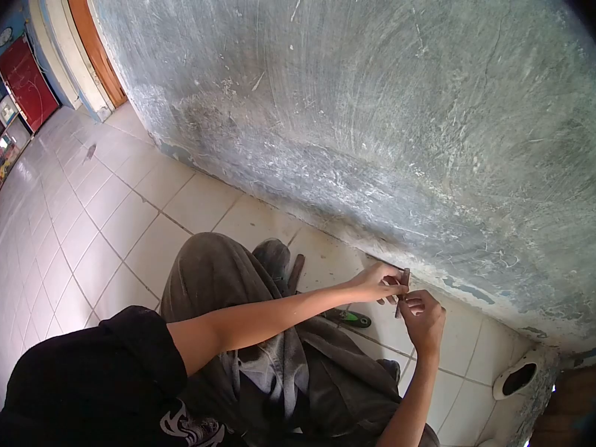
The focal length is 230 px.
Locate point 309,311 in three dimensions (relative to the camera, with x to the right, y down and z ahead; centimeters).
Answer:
(1.6, 12.7, 31.7)

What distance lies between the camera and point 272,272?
1.438ft

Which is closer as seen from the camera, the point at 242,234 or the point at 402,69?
the point at 402,69

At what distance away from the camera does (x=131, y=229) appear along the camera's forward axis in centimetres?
60.8

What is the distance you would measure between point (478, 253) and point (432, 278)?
0.179 metres

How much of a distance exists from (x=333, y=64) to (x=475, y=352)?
73.6cm

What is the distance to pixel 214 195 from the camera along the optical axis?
2.165ft

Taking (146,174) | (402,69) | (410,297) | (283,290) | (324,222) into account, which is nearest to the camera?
(402,69)

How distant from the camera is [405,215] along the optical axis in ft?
1.255

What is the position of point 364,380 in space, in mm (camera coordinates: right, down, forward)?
(116, 269, 316)

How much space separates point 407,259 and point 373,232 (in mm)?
110

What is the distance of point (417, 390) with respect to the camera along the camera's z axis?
227 mm

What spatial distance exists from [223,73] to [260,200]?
1.260ft

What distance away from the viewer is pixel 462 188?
0.262 metres

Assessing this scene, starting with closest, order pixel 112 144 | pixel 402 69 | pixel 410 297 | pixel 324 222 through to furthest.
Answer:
1. pixel 402 69
2. pixel 410 297
3. pixel 324 222
4. pixel 112 144

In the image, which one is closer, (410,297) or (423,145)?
(423,145)

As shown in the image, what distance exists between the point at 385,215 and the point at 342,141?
17.2 cm

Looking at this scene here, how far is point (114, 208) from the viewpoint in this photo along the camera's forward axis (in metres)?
0.654

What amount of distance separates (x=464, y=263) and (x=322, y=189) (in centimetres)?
34.5

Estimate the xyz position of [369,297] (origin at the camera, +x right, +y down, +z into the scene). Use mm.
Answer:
(113, 116, 340)

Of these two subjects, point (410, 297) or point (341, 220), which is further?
point (341, 220)

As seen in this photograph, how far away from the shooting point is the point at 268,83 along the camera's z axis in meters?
0.300

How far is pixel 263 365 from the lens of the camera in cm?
30.5
